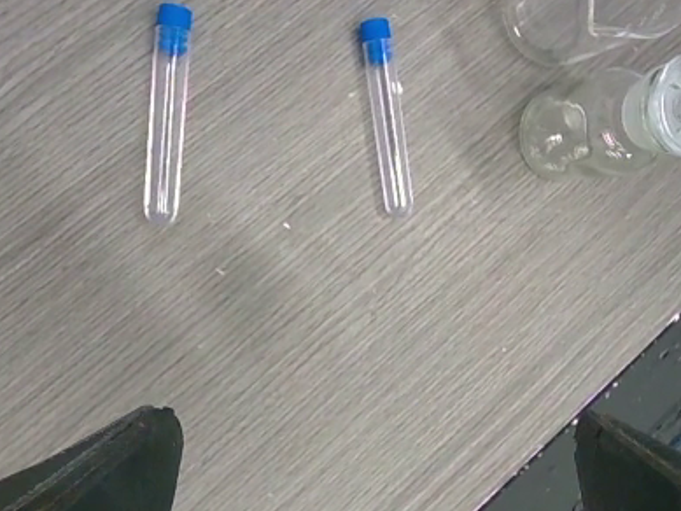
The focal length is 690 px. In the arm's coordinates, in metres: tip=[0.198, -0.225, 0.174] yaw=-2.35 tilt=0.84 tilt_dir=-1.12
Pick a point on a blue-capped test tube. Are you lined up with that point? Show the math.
Blue-capped test tube: at (384, 90)
Going straight down, the gripper lands at: (250, 347)
Error right in the image ~ 0.060 m
Error up in the image ~ 0.113 m
Image right, in the arm's axes = (cos(yaw), sin(yaw)) = (cos(-2.35), sin(-2.35)) = (-0.703, -0.711)
Image up, in the arm's axes = (-sin(yaw), cos(yaw)) = (0.711, -0.703)
Move = error right * image right + error up * image up = 0.060 * (-0.703, -0.711) + 0.113 * (0.711, -0.703) = (0.038, -0.122) m
Target = tip + move = (0.198, -0.225) + (0.038, -0.122) = (0.236, -0.347) m
Distance to move = sqrt(0.038**2 + (-0.122)**2) = 0.128 m
Lined up (within 0.02 m)? 0.128 >= 0.02, so no
